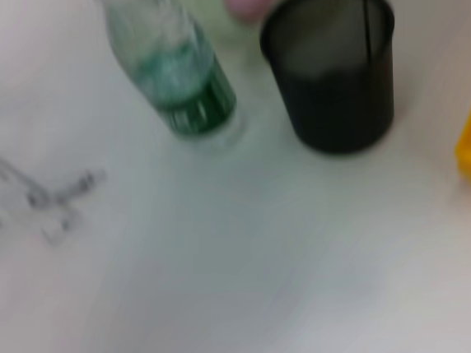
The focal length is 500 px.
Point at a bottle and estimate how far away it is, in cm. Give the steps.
Location: (161, 48)
Edges: (128, 76), (195, 22)
Size in pixels = √((195 - 128)² + (76 - 22)²) = 86 px
Physical size ≈ 5.6 cm
Distance = focal length × physical size / size in pixels = 500 × 5.6 / 86 = 32.6 cm
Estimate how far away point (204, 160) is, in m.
0.40
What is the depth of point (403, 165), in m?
0.36
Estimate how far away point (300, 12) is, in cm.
34.1
